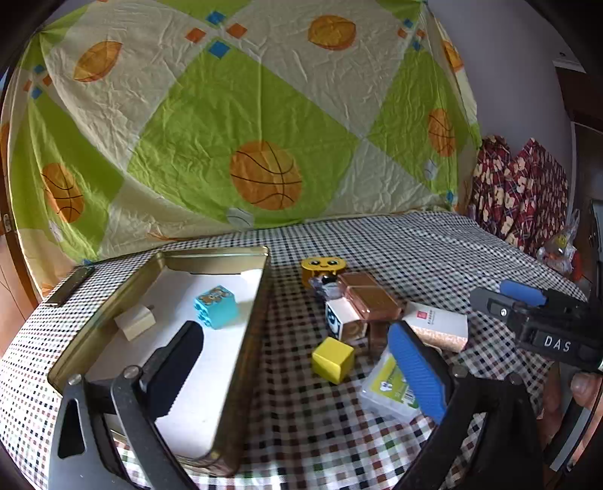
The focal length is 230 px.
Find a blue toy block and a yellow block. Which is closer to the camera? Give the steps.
Blue toy block: at (216, 305), depth ≈ 23.8 cm
Yellow block: at (334, 356), depth ≈ 17.7 cm
Compare the depths: 17.7 < 23.8
Answer: yellow block
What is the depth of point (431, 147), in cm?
53.6
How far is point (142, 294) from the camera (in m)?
0.289
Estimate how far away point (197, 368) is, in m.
0.191
